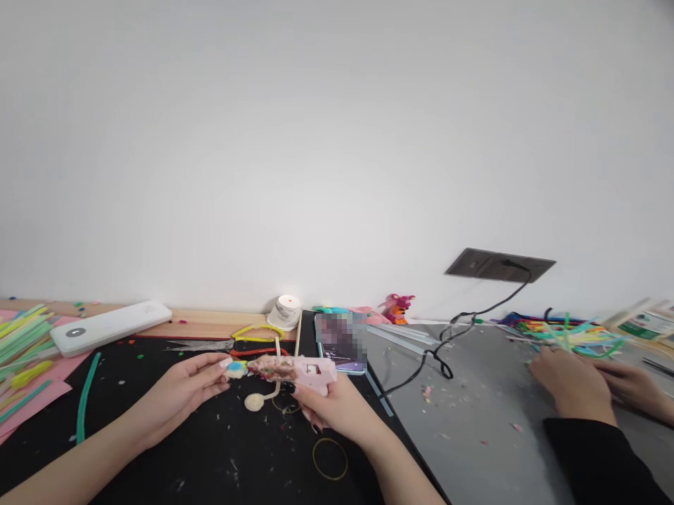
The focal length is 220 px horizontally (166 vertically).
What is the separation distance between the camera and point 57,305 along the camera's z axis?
12.45 inches

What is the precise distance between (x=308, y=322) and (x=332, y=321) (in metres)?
0.060

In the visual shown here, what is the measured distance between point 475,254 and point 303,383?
1.546 ft

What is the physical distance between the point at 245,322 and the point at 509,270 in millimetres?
626

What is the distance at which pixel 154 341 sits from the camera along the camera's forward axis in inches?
12.47

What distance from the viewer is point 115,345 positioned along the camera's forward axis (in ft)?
0.943

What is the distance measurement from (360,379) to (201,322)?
1.046 ft

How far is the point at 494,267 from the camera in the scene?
58.6 centimetres

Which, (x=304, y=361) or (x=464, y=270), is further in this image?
(x=464, y=270)

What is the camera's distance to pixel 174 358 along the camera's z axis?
11.96 inches

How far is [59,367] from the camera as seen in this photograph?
9.17 inches

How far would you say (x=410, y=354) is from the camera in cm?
49.0

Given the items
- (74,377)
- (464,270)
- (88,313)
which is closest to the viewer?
(74,377)

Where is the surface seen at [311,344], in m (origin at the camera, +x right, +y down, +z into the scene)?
(-0.052, 0.232, 0.415)

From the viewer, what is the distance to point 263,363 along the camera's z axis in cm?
26.3

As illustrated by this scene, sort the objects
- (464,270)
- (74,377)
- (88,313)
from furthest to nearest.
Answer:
(464,270) → (88,313) → (74,377)

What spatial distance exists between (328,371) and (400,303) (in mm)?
334

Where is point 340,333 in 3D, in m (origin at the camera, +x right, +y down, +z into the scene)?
(0.001, 0.213, 0.440)

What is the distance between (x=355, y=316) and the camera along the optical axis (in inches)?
20.53

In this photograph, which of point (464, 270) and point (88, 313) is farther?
point (464, 270)

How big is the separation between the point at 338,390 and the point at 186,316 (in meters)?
0.325

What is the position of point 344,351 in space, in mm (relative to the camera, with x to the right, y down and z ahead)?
(9, 249, 427)
